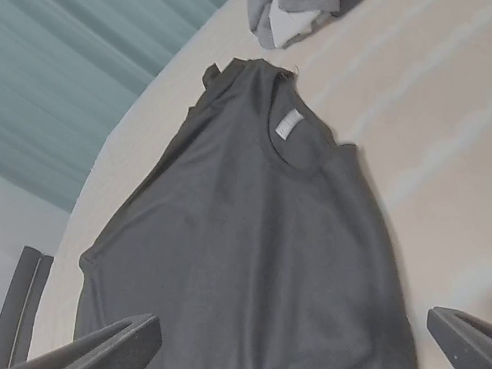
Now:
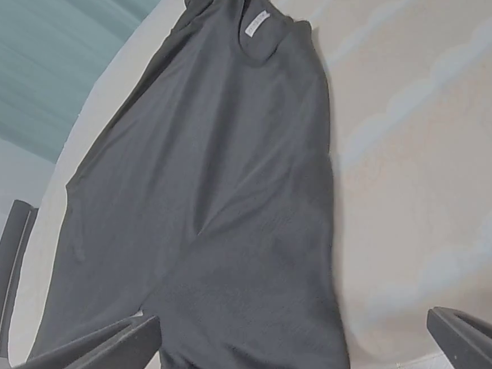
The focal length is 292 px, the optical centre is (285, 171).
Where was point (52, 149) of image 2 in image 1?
[66, 198]
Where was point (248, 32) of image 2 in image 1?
[280, 133]
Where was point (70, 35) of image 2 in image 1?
[83, 88]
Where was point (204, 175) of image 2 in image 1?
[248, 308]
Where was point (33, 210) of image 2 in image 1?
[44, 258]
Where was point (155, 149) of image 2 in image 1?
[184, 253]
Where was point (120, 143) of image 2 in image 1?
[142, 228]
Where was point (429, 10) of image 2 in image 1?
[488, 154]
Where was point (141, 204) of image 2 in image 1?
[174, 314]
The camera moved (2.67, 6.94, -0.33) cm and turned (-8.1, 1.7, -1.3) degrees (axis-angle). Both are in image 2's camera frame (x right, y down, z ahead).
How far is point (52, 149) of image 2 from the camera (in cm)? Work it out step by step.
Same point in image 1: (66, 198)
Lens distortion: too large to triangulate
Depth by eye ≈ 214.3 cm
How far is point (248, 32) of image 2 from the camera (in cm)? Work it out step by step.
Same point in image 1: (280, 133)
Lens distortion: too large to triangulate
Depth by eye ≈ 30.1 cm
